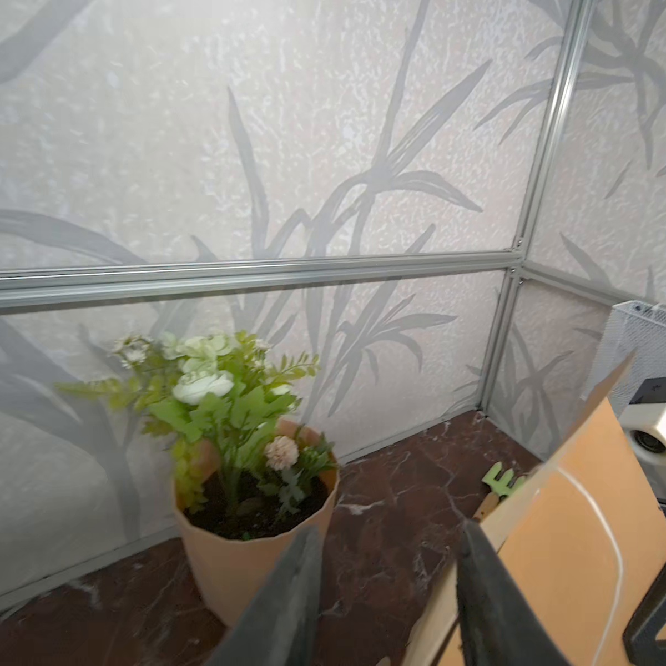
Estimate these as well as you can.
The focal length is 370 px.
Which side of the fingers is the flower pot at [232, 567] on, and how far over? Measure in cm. Just about 16.6 cm to the left.
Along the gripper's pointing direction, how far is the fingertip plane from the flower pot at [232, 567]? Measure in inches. Roughly 7.4 in.
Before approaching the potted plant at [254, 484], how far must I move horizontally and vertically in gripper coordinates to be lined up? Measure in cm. Move the gripper 17.3 cm to the left and 29.8 cm down.
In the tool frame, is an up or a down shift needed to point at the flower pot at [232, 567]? For pointing at the flower pot at [232, 567], the required vertical shift in the end effector's frame is down.
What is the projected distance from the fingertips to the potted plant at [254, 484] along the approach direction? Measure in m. 0.287 m forward.
